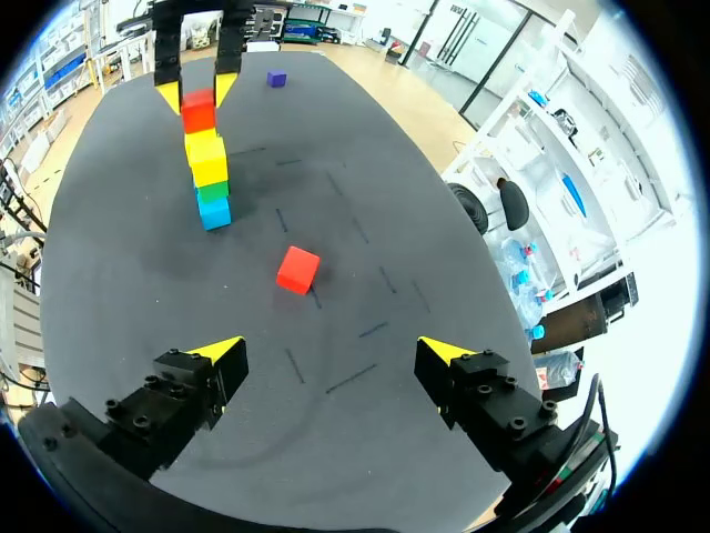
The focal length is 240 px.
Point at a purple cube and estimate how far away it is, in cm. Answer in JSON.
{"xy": [277, 79], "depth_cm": 35.9}
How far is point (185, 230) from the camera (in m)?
0.213
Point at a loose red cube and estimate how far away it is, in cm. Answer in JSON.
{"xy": [298, 271], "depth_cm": 20.3}
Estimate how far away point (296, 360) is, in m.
0.197
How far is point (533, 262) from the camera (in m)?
0.945
